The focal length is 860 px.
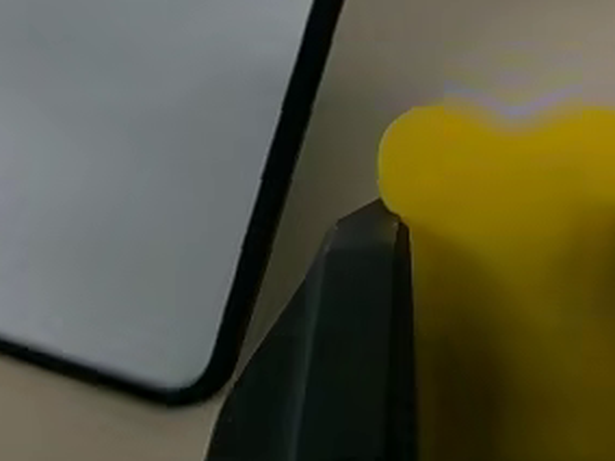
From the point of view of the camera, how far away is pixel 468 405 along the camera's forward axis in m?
0.089

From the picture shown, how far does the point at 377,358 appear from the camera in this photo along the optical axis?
6.9 cm

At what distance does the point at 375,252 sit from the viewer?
0.271 ft

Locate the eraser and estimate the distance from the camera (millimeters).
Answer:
(527, 343), 87 millimeters

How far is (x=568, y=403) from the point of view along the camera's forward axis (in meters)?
0.086

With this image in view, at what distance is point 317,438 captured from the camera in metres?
0.064

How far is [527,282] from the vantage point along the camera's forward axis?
0.286 feet

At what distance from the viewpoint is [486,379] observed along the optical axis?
88 millimetres

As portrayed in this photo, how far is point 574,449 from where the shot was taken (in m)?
0.086

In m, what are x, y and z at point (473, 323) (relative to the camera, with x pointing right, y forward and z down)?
(0.017, 0.088, 0.010)

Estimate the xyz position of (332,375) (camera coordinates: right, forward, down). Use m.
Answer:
(0.002, 0.068, 0.011)
